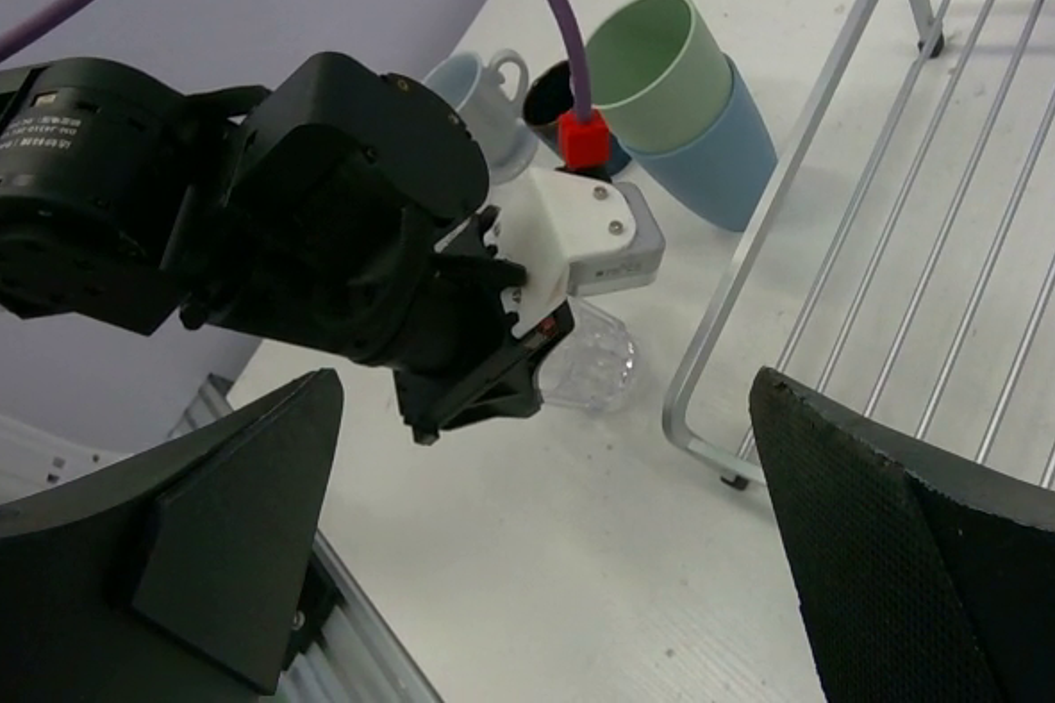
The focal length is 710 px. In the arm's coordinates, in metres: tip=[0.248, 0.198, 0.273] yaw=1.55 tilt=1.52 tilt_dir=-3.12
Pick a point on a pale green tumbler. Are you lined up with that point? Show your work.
Pale green tumbler: at (659, 91)
Going straight down, the gripper lands at: (883, 596)
Error right in the picture ≈ -0.011 m
Error up in the picture ≈ 0.211 m
Picture right, in the arm's axes = (cos(yaw), sin(yaw)) = (cos(1.55), sin(1.55)) = (0.021, 1.000)
Picture up, in the arm's axes = (-sin(yaw), cos(yaw)) = (-1.000, 0.021)
Move = error right × picture right + error up × picture up = -0.011 × (0.021, 1.000) + 0.211 × (-1.000, 0.021) = (-0.211, -0.007) m
New position = tip + move = (0.248, 0.198) + (-0.211, -0.007) = (0.037, 0.191) m
Distance to move = √((-0.211)² + (-0.007)²) = 0.211 m
Lined up (within 0.02 m)? 0.211 ≥ 0.02, so no
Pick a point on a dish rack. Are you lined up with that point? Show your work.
Dish rack: at (929, 306)
Going straight down, the gripper lands at: (883, 596)
Error right in the picture ≈ 0.060 m
Error up in the picture ≈ 0.135 m
Picture right, in the arm's axes = (cos(yaw), sin(yaw)) = (cos(1.55), sin(1.55)) = (0.021, 1.000)
Picture up, in the arm's axes = (-sin(yaw), cos(yaw)) = (-1.000, 0.021)
Move = error right × picture right + error up × picture up = 0.060 × (0.021, 1.000) + 0.135 × (-1.000, 0.021) = (-0.134, 0.063) m
New position = tip + move = (0.248, 0.198) + (-0.134, 0.063) = (0.114, 0.261) m
Distance to move = √((-0.134)² + 0.063²) = 0.148 m
Lined up (within 0.02 m)? 0.148 ≥ 0.02, so no
